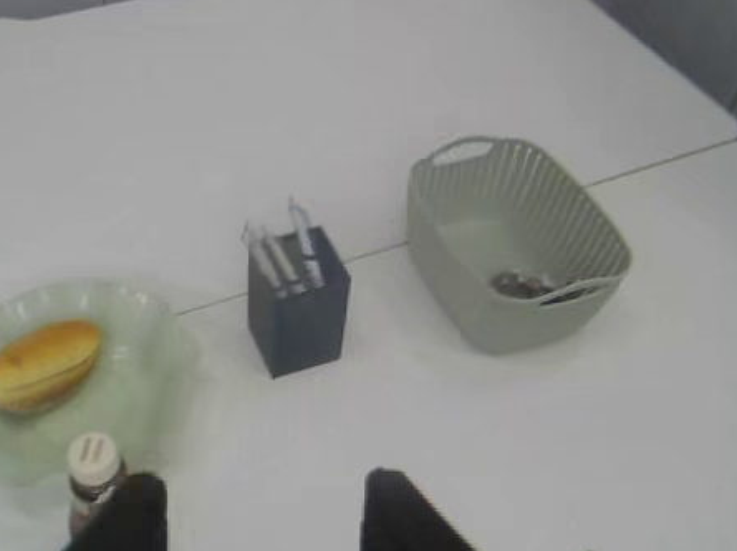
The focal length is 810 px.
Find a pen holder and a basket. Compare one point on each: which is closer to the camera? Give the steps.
Pen holder: at (298, 328), depth ≈ 71.1 cm
Basket: at (492, 207), depth ≈ 88.2 cm
Comparison: 71.1 < 88.2
Closer: pen holder
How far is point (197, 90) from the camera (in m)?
1.042
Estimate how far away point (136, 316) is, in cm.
76.1
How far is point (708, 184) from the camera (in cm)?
92.0
